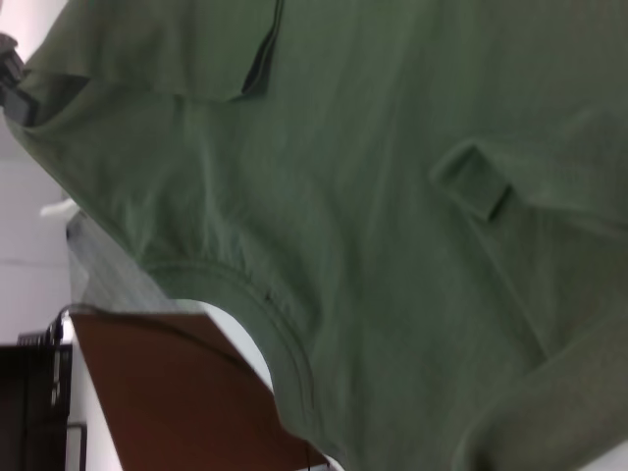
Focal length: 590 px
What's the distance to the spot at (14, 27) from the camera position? 656 mm
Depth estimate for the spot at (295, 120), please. 321 mm
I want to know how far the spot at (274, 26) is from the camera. 338 mm
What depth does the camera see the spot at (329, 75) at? 306 mm
